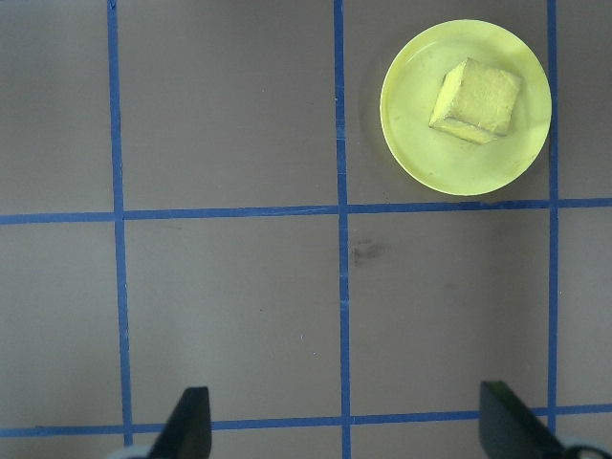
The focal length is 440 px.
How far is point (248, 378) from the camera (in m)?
0.49
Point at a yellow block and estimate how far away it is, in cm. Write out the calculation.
Position in the image: (475, 99)
Endpoints: (463, 140), (488, 66)
Apparent span = √((488 − 463)² + (140 − 66)²) = 78 px
Physical span ≈ 7.7 cm
Distance = focal length × physical span / apparent span = 440 × 7.7 / 78 = 43.4 cm
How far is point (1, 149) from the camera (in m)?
0.47
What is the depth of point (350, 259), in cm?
48.9
